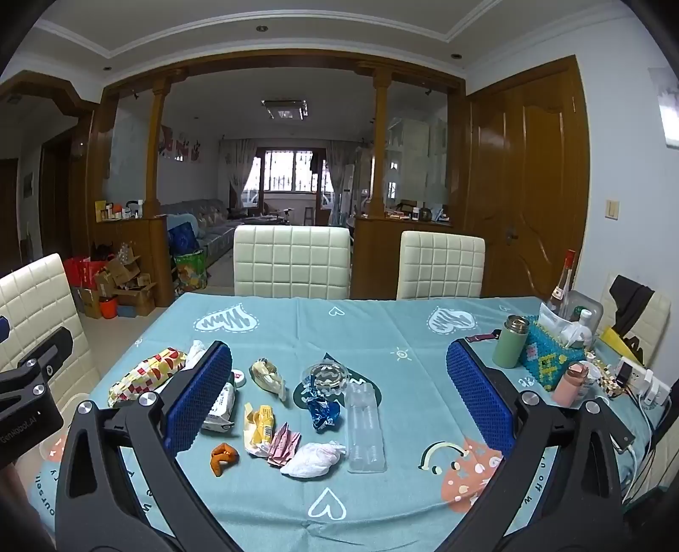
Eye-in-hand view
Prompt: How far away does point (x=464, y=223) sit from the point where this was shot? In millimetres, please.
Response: 2122 mm

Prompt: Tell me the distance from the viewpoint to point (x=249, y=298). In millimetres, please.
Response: 748 mm

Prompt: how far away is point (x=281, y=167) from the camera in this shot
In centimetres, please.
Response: 481.8 cm

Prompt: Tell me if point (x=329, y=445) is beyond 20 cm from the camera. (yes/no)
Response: Yes

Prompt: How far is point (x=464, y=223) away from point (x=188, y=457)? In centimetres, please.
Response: 240.2 cm

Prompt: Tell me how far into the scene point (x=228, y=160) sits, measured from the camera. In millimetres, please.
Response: 4832 mm

